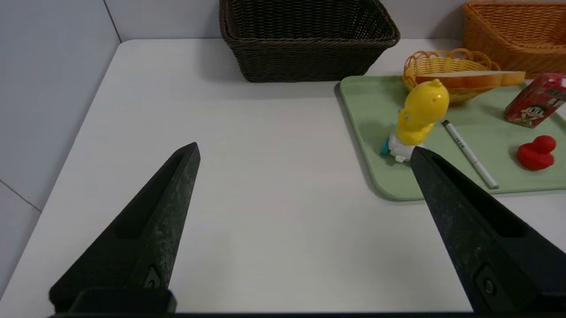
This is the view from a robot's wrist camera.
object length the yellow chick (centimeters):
8.6
